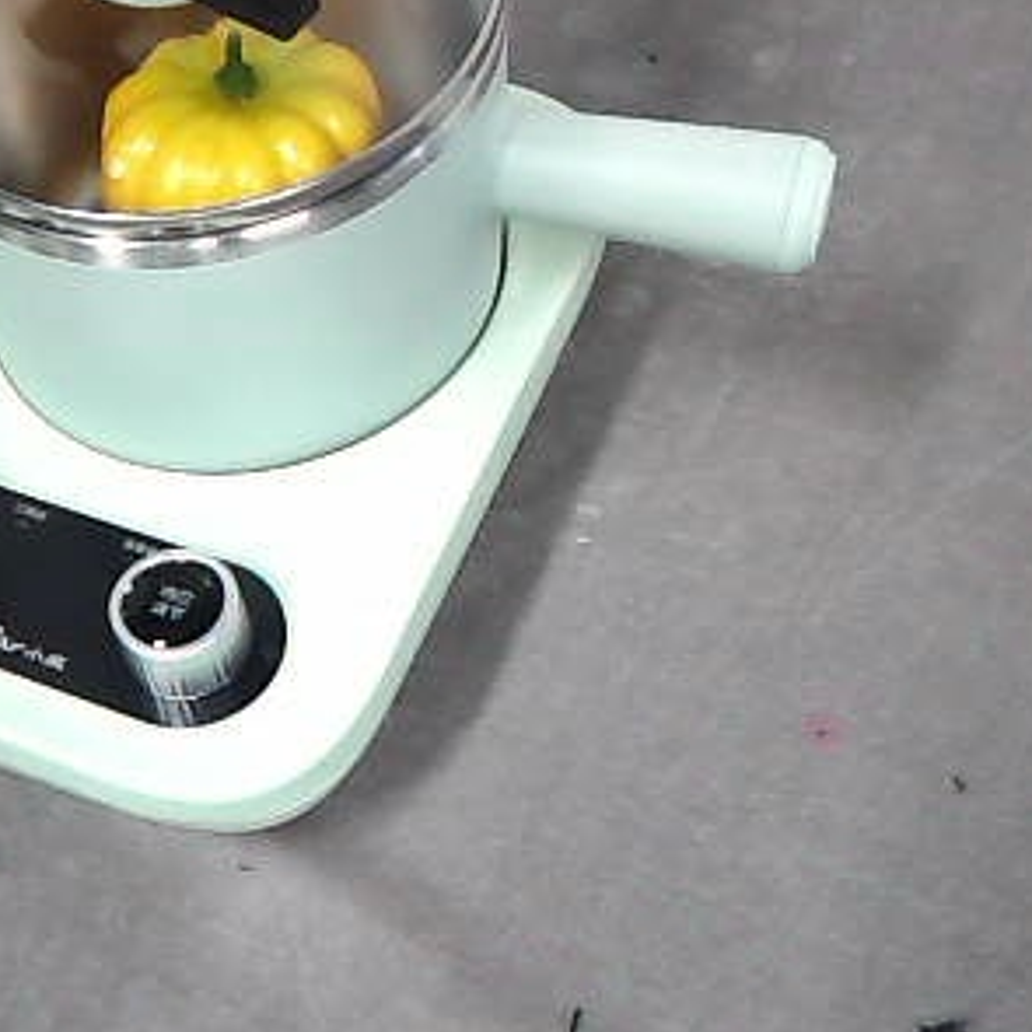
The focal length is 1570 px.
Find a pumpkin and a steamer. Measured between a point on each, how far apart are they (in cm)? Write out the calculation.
Pumpkin: at (236, 120), depth ≈ 42.0 cm
Steamer: at (229, 341), depth ≈ 38.5 cm
Gap in the image plane ≈ 6.6 cm
Depth gap = 42.0 − 38.5 = 3.5 cm
Total distance = √(gap in the image plane² + depth gap²) = √(6.6² + 3.5²) = 7.5 cm
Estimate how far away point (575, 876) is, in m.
0.422
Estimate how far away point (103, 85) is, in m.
0.450
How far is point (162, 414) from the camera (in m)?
0.412
